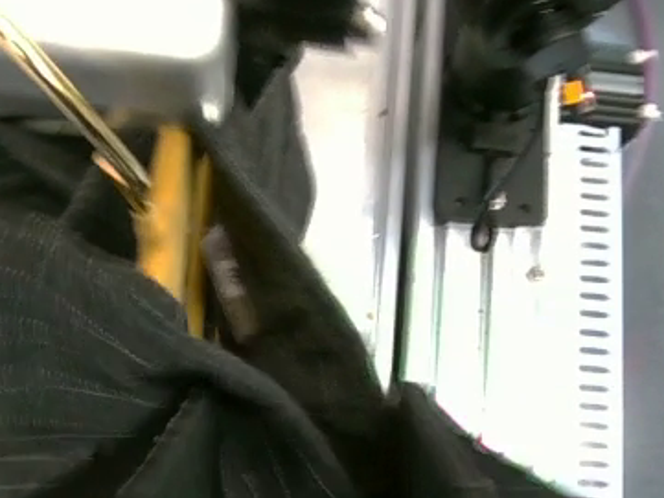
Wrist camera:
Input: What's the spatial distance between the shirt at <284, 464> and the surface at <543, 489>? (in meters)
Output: Straight line: 0.060 m.
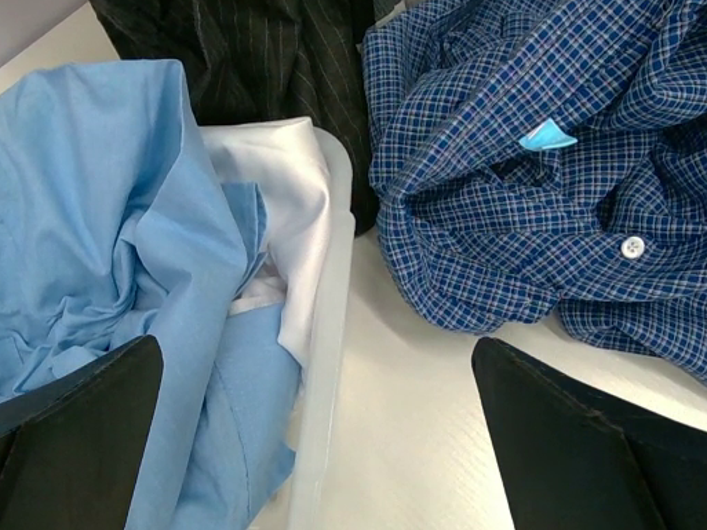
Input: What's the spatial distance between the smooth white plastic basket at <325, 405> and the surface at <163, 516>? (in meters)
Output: Straight line: 0.088 m.
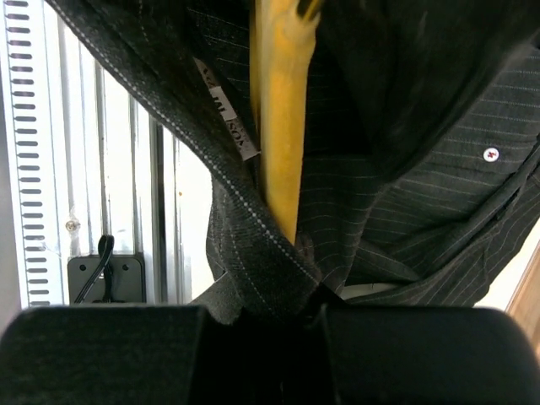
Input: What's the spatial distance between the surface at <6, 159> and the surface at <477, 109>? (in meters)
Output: Straight line: 0.420 m.
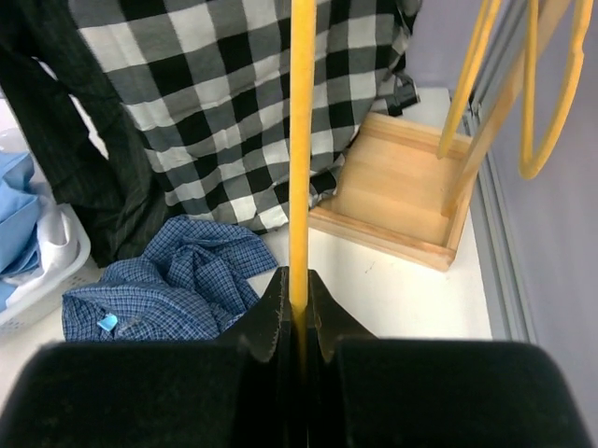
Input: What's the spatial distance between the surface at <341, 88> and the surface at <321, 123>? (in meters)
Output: Straight line: 0.062 m.
